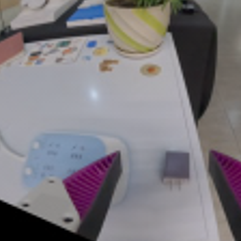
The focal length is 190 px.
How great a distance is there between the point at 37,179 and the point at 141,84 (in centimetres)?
30.0

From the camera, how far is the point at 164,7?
37.6 centimetres

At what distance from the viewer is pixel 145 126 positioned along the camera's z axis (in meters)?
0.35

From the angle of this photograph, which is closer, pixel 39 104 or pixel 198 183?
pixel 198 183

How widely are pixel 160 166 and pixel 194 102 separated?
756 mm

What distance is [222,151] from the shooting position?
1.13m

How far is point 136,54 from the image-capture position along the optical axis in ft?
1.57

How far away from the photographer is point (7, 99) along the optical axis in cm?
44.2

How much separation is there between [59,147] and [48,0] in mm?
1035

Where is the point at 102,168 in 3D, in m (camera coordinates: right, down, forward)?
(-0.015, 0.036, 0.137)

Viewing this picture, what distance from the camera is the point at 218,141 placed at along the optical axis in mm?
1188

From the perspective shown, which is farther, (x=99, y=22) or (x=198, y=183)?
(x=99, y=22)

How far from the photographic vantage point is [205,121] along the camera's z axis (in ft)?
4.32

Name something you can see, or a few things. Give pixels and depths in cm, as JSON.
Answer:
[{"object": "dark charger", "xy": [175, 164], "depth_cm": 26.9}, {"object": "counter", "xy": [11, 112], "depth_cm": 40.8}]

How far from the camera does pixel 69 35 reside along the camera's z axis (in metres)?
0.73

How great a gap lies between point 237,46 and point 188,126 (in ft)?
7.49

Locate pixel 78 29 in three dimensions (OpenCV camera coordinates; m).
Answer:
(-0.197, -0.374, 0.725)

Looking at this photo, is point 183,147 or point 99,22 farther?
point 99,22
